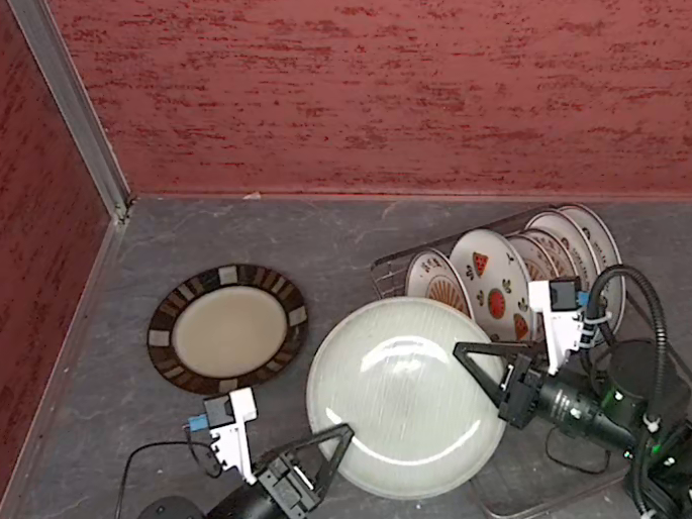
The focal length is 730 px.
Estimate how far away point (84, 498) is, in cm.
90.4
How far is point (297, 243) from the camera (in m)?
1.195
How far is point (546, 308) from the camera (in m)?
0.706
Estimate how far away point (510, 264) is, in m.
0.922
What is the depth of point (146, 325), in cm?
105.8
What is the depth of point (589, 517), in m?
0.898
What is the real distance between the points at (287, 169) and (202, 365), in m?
0.387
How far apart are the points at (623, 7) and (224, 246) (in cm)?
70.4
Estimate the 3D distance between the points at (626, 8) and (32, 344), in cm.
95.0
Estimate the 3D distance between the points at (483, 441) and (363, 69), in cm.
60.4
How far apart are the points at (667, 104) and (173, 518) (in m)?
0.905
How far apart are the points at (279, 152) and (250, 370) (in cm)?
38.7
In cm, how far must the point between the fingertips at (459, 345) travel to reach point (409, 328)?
5.5
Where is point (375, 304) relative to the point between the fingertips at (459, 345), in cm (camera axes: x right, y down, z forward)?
-8.6, -4.4, -1.5
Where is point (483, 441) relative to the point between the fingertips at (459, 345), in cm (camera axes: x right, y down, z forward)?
2.4, 9.5, -2.2
